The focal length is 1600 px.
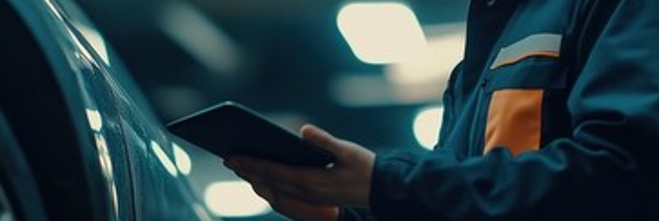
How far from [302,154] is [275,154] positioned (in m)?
0.04

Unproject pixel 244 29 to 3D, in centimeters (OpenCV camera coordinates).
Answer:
(-66, -62, 1230)

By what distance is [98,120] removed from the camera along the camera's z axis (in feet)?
5.12

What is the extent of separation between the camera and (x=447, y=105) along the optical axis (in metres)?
1.85

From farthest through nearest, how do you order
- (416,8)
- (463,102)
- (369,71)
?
(369,71)
(416,8)
(463,102)

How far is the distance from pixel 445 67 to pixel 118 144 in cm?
1072

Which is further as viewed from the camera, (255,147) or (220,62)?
(220,62)

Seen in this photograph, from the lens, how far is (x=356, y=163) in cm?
152

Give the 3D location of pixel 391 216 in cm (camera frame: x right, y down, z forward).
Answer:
(6, 10, 152)

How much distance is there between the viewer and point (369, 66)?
13.2m

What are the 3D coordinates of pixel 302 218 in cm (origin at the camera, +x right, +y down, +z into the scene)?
(-3, 12, 182)

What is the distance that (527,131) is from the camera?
5.15ft

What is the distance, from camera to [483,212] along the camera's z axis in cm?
148

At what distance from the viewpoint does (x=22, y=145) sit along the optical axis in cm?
151

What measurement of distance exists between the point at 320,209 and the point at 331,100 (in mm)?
12590

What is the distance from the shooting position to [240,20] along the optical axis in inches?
460

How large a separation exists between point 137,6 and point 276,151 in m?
9.04

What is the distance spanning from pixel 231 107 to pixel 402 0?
28.6 feet

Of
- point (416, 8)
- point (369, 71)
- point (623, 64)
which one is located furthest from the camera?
point (369, 71)

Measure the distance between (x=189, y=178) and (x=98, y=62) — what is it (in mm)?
614

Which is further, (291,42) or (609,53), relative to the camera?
(291,42)

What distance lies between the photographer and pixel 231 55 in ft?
42.4

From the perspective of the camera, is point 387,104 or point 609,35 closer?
point 609,35
